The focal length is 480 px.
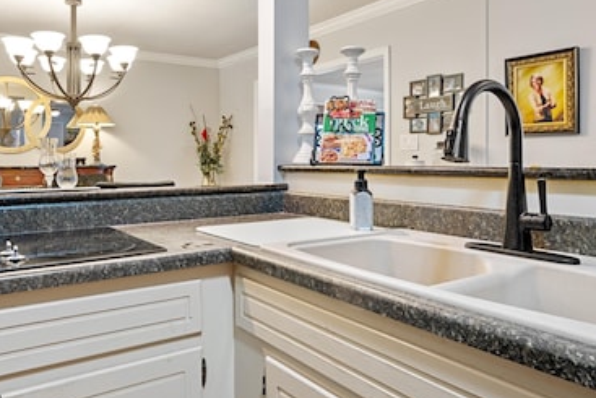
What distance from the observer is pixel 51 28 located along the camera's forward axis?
4.23 m

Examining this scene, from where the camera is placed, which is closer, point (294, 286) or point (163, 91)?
point (294, 286)

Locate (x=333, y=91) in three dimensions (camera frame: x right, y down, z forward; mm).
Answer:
(495, -1570, 6910)

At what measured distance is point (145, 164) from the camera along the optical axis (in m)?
5.47

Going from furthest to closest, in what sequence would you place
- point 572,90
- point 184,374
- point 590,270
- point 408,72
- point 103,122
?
point 103,122 → point 408,72 → point 572,90 → point 184,374 → point 590,270

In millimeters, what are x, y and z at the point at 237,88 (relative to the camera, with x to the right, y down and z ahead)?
(-751, -1357, 5707)

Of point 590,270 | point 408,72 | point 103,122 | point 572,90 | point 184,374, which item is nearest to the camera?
point 590,270

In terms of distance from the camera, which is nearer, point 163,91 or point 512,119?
point 512,119

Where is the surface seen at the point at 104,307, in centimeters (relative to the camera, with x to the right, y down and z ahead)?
(-41, 23, 98)

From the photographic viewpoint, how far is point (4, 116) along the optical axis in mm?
4494

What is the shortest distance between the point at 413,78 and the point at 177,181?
3278 millimetres

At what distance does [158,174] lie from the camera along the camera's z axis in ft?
18.5

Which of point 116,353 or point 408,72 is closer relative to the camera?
point 116,353

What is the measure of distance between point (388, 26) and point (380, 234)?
3.00m

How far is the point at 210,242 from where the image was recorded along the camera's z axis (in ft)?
4.02

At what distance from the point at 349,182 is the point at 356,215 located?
0.88 feet

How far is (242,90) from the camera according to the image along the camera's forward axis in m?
5.64

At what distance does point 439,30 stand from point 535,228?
2854 mm

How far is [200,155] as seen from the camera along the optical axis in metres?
5.76

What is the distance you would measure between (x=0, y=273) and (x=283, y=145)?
1.23 meters

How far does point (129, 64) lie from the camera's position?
3.26 meters

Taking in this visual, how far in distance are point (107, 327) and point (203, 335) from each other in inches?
9.4

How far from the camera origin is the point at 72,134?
4987mm
